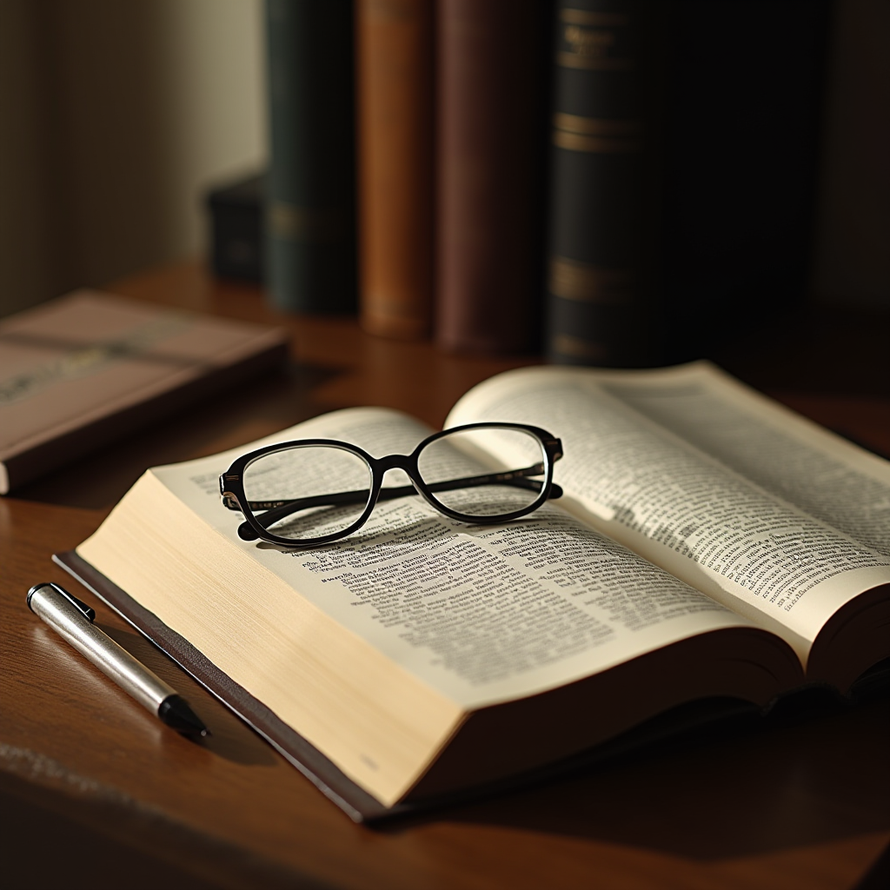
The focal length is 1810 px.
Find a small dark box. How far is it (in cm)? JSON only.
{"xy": [237, 229], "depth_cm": 116.8}
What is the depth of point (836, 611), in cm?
64.4
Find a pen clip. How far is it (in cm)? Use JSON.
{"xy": [68, 596], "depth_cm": 70.3}
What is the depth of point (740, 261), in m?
1.052
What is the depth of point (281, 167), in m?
1.072
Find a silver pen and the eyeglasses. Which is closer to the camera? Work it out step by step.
Silver pen: at (112, 657), depth ≈ 66.6 cm
Eyeglasses: at (356, 480), depth ≈ 73.9 cm
Compare the depths: 66.6 < 73.9
Closer to the camera: silver pen
